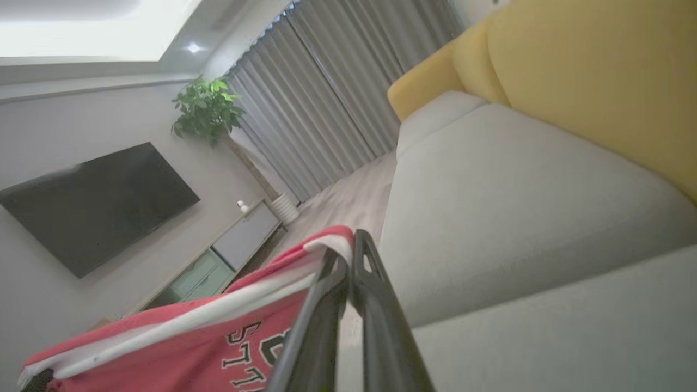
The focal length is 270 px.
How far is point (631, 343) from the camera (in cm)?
22.6
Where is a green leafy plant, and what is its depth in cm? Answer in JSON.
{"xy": [207, 111], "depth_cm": 288.0}
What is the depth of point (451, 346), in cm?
33.9
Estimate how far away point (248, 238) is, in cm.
266.6
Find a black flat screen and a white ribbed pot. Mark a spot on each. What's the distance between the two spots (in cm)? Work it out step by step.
Black flat screen: at (97, 207), depth ≈ 189.9 cm
White ribbed pot: at (285, 208), depth ≈ 339.9 cm
Offset across the image ≈ 103.0 cm
Depth offset = 339.9 − 189.9 = 150.0 cm
Straight-line distance = √(offset across the image² + depth offset²) = √(103.0² + 150.0²) = 182.0 cm
